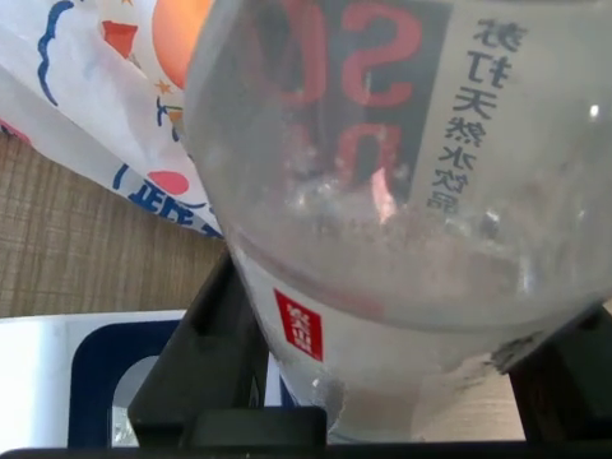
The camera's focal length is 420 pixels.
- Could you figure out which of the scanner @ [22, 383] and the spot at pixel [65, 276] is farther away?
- The spot at pixel [65, 276]
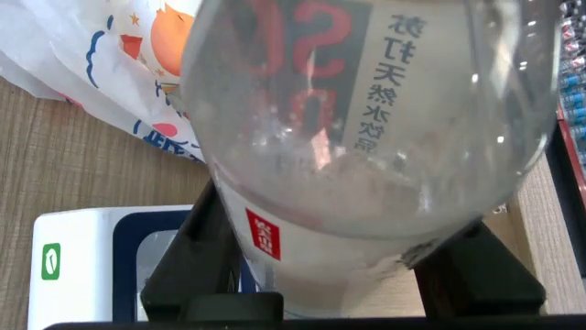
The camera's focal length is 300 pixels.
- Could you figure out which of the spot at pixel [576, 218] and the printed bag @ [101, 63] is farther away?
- The spot at pixel [576, 218]
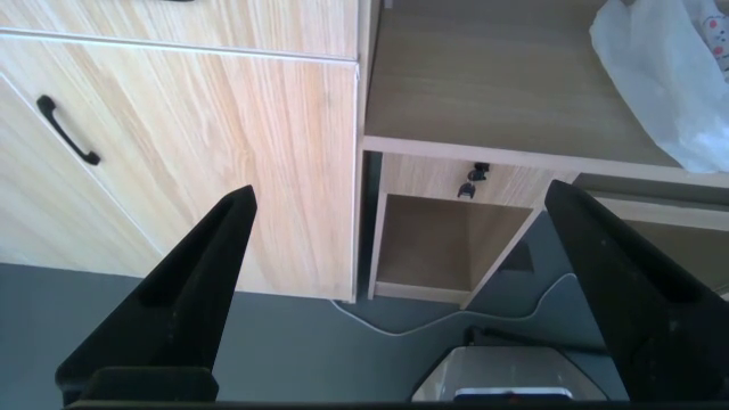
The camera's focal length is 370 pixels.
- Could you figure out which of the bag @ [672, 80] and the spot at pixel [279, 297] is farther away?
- The spot at pixel [279, 297]
